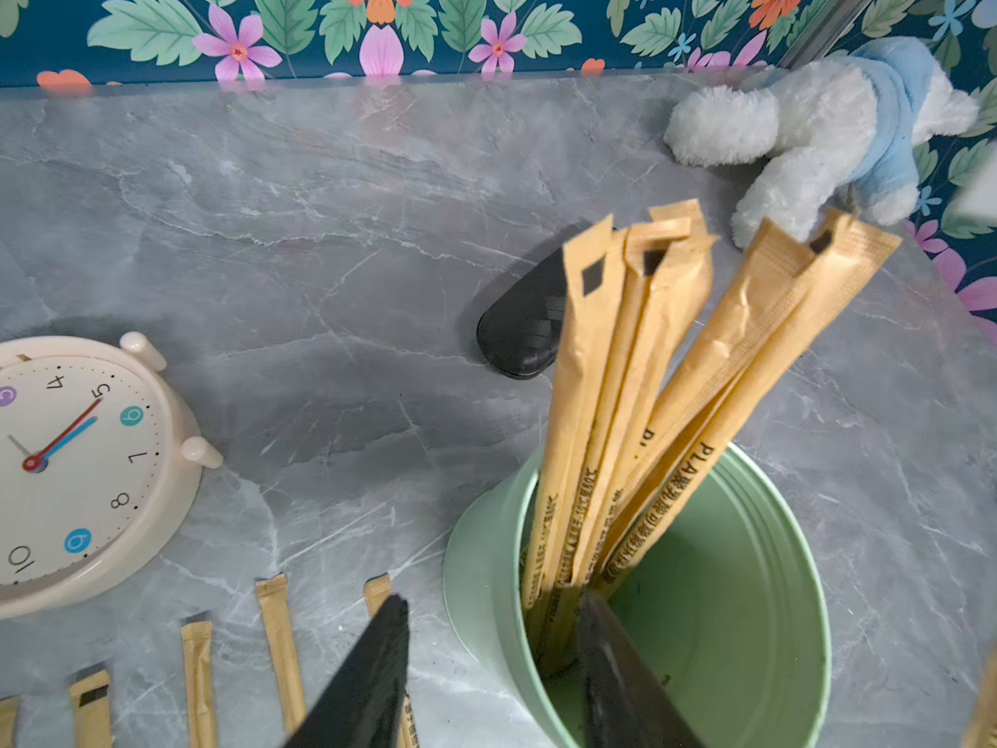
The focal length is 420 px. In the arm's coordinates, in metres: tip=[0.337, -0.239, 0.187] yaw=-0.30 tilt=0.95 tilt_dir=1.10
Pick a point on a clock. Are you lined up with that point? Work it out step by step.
Clock: at (65, 450)
Going straight down, the gripper lands at: (432, 605)
Gap right in the picture: about -0.189 m
Gap up in the picture: about 0.066 m
Picture right, in the arm's axes = (cos(yaw), sin(yaw)) = (cos(-0.30), sin(-0.30)) = (0.955, -0.296)
Picture up, in the arm's axes = (-sin(yaw), cos(yaw)) = (0.296, 0.955)
Move = gap right * picture right + gap up * picture up = -0.189 * (0.955, -0.296) + 0.066 * (0.296, 0.955) = (-0.161, 0.119) m
Target = tip + move = (0.337, -0.239) + (-0.161, 0.119) = (0.176, -0.120) m
Length of the move = sqrt((-0.161)^2 + 0.119^2) = 0.200 m
Lined up (within 0.02 m)? 0.200 >= 0.02, so no
